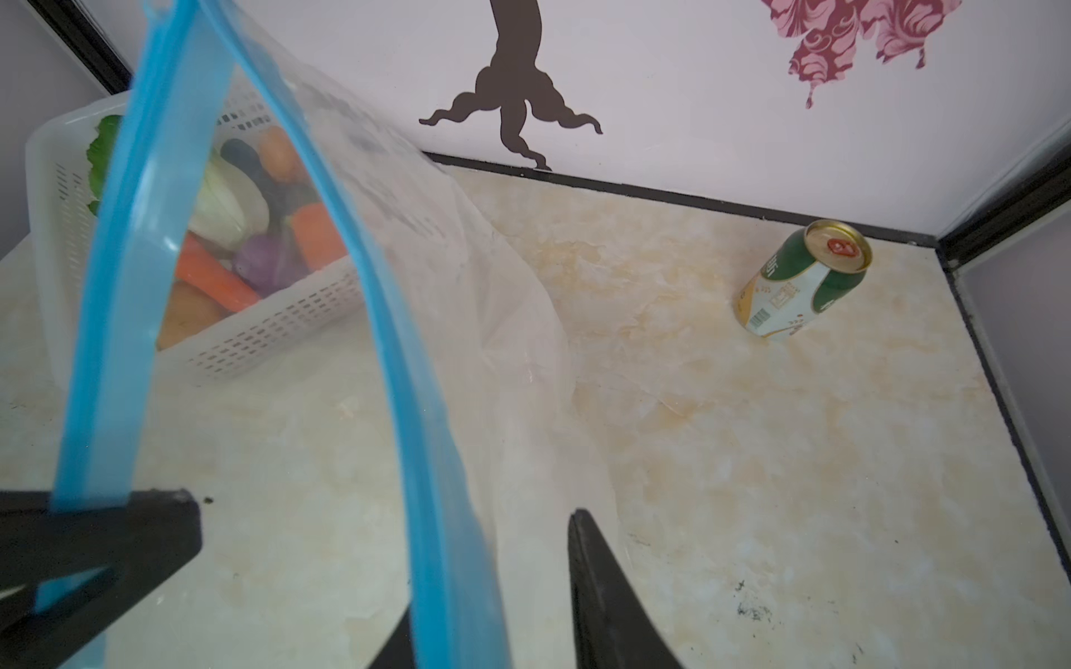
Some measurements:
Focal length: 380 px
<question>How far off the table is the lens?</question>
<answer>About 36.2 cm.</answer>
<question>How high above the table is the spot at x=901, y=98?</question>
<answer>About 12.5 cm.</answer>
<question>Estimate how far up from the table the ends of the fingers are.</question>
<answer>About 25.5 cm.</answer>
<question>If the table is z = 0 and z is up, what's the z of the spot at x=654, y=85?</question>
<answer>About 10.4 cm.</answer>
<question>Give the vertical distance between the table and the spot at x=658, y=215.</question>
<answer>About 0.0 cm.</answer>
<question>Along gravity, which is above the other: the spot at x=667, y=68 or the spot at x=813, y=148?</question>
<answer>The spot at x=667, y=68.</answer>
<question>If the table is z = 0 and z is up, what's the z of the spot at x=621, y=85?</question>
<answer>About 9.9 cm.</answer>
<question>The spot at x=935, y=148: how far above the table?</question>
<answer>About 8.1 cm.</answer>
